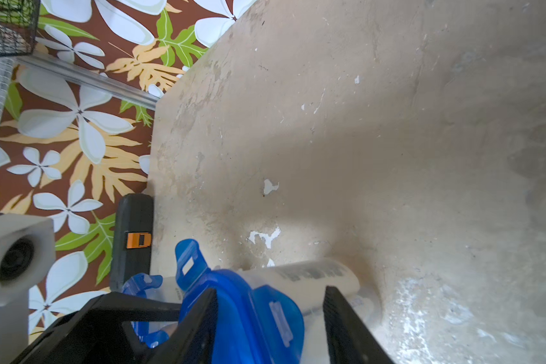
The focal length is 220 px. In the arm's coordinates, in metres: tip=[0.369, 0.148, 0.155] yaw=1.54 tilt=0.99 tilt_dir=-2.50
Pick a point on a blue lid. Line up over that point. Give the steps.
Blue lid: pixel (260, 327)
Where the gripper would land: (379, 267)
Error right in the picture: about -0.005 m
Error up in the picture: about -0.011 m
Picture right, in the arm's axes = (cos(yaw), sin(yaw)) = (cos(1.54), sin(1.54)) = (0.031, 1.000)
Picture up, in the arm's axes = (-sin(yaw), cos(yaw)) = (-1.000, 0.031)
Move = error right * picture right + error up * picture up = -0.005 * (0.031, 1.000) + (-0.011) * (-1.000, 0.031) = (0.011, -0.005) m
Goal = tip + move = (0.369, 0.148) + (0.011, -0.005) = (0.380, 0.143) m
Length of the move = sqrt(0.011^2 + (-0.005)^2) = 0.012 m
Lined up already (within 0.02 m)? 0.012 < 0.02, so yes
